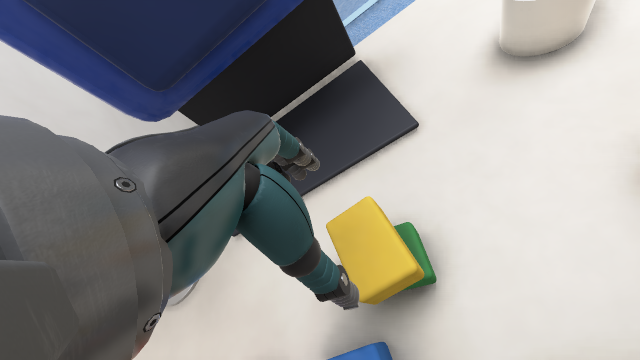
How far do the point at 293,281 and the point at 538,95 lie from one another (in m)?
0.468

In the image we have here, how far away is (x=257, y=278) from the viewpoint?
1.410 ft

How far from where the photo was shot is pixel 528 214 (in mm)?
269

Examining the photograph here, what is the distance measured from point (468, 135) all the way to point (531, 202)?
0.411 feet

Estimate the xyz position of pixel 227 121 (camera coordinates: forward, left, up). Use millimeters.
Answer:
(101, 41, 26)

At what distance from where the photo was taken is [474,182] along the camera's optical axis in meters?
0.315

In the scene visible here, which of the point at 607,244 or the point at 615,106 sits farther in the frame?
the point at 615,106

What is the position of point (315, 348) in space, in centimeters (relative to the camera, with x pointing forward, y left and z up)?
(32.1, 0.6, -23.8)

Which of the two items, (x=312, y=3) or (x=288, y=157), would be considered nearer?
(x=288, y=157)

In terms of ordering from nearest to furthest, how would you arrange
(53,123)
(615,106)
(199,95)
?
(615,106) → (199,95) → (53,123)

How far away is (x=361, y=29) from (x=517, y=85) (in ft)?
2.732

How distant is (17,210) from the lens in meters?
0.030

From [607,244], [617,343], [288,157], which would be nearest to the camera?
[288,157]

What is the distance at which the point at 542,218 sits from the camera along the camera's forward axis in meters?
0.261

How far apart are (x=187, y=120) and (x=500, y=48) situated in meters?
1.527

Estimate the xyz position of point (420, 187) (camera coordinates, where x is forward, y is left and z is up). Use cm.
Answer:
(35.1, -15.5, -1.2)

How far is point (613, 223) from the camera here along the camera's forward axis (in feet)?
0.760

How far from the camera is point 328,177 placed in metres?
0.442

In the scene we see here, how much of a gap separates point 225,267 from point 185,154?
19.38 inches

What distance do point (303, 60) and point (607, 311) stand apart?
62.3cm

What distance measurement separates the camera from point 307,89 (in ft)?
2.029

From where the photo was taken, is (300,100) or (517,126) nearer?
(517,126)

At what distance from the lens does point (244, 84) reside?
0.566 m
